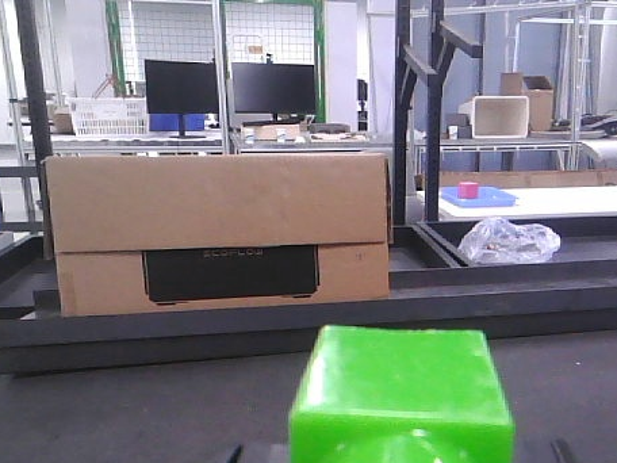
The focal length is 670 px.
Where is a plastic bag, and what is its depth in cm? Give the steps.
Pixel: (497, 240)
Edges: (462, 240), (559, 240)
Size in pixels = 559 − 462 = 97 px
True size ≈ 25.0 cm
Depth = focal length × true size ÷ size in pixels = 670 × 25.0 ÷ 97 = 172.7 cm
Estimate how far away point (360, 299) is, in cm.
98.6
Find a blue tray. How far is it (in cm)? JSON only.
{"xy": [490, 196], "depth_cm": 226.5}
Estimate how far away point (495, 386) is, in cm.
9.9
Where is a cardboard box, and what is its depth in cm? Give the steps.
Pixel: (165, 233)
Edges: (55, 237), (387, 221)
Size in pixels = √((387 − 55)² + (237 − 221)²) = 332 px
True size ≈ 44.0 cm
Depth = focal length × true size ÷ size in pixels = 670 × 44.0 ÷ 332 = 88.8 cm
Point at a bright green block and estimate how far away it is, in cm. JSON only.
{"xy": [403, 425], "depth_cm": 8.8}
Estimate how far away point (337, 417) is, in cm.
8.9
